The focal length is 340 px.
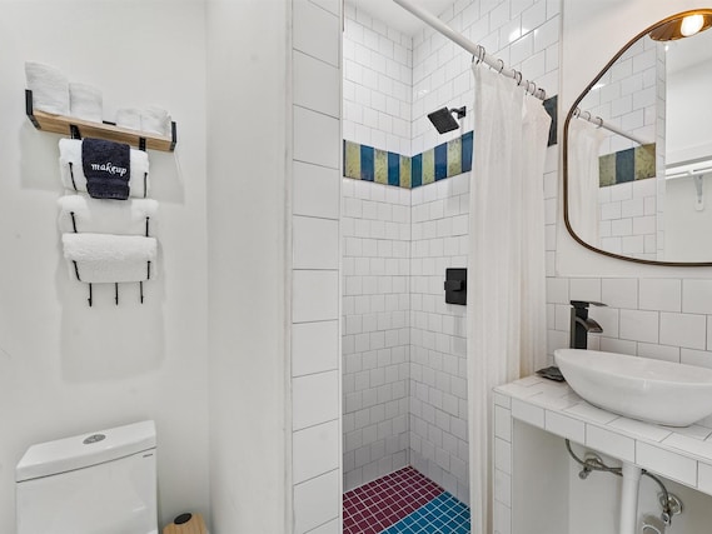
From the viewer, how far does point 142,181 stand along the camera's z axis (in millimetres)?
1434

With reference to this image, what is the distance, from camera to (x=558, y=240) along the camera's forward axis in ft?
4.93

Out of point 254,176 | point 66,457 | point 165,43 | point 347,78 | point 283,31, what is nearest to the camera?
point 283,31

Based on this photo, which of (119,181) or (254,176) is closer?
(254,176)

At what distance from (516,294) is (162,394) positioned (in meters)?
1.64

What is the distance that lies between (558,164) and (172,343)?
6.34 feet

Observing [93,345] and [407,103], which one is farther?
[407,103]

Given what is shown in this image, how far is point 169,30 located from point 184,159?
1.92 ft

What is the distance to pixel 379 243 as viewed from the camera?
2.19 m

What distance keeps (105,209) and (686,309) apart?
2206 mm

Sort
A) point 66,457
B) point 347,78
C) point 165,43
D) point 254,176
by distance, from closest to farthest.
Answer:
point 254,176, point 66,457, point 165,43, point 347,78

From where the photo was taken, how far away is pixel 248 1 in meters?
1.07

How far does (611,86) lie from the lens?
1.35 meters

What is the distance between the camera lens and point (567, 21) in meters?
1.48

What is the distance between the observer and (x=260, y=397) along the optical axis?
3.13 ft

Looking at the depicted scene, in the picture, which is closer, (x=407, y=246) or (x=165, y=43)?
(x=165, y=43)

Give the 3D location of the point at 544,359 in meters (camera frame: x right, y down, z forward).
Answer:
(0.87, 0.43, 1.53)

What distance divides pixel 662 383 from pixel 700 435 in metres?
0.20

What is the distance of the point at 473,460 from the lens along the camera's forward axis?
4.48 feet

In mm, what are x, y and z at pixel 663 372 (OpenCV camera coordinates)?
(1036, 354, 1110)

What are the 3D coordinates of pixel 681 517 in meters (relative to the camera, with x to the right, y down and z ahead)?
(1.10, 0.84, 1.11)

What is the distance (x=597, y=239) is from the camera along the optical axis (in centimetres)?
138

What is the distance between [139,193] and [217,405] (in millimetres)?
967
